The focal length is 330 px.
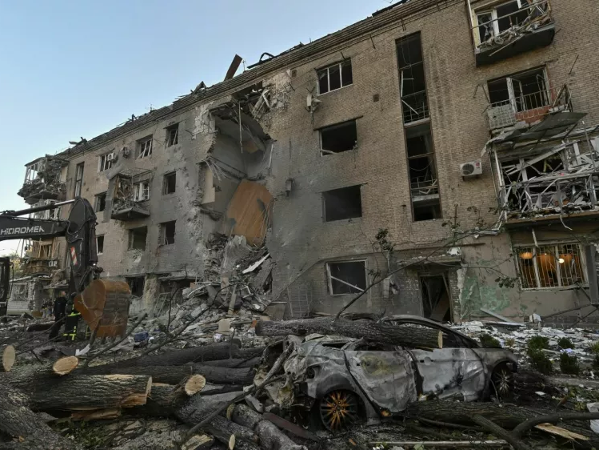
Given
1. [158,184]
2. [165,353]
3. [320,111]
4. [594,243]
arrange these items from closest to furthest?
[165,353] → [594,243] → [320,111] → [158,184]

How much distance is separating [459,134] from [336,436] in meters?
11.0

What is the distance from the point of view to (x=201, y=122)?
17.9 m

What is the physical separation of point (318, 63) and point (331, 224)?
298 inches

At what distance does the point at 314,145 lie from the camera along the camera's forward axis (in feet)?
47.2

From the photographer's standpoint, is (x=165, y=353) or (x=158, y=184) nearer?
(x=165, y=353)

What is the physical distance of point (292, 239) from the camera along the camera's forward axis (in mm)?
13890

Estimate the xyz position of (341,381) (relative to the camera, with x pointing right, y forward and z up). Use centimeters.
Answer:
(54, 421, -198)

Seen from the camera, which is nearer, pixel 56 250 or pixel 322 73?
pixel 322 73

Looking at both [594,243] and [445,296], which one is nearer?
[594,243]

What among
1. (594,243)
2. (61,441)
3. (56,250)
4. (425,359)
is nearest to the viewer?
(61,441)

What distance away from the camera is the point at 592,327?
30.2ft

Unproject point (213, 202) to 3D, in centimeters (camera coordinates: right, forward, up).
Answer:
(-441, 1691, 112)

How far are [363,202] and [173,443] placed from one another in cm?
1047

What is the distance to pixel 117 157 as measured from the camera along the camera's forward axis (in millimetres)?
20987

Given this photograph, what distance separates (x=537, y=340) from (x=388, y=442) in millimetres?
5550

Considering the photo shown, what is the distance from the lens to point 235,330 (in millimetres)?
10742

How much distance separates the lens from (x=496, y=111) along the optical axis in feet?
35.9

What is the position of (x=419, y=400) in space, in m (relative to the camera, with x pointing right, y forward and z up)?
(1.65, 4.56, -2.41)

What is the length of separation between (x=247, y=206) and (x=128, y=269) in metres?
8.05

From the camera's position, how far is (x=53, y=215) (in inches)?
935

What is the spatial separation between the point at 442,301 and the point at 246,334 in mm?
7150

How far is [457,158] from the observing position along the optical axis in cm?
1168
